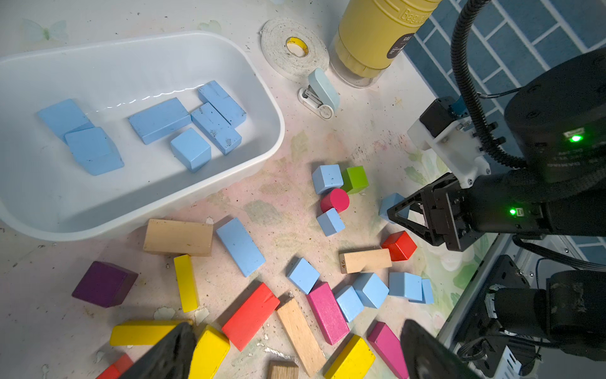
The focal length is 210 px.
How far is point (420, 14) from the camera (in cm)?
28.7
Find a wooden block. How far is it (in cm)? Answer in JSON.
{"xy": [289, 312], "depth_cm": 24.0}
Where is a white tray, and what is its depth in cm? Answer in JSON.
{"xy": [118, 76], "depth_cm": 22.9}
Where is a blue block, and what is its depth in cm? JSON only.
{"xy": [232, 233], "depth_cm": 24.2}
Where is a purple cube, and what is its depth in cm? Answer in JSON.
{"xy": [106, 283], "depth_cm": 18.4}
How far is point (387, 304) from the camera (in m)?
0.30
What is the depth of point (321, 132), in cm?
34.4
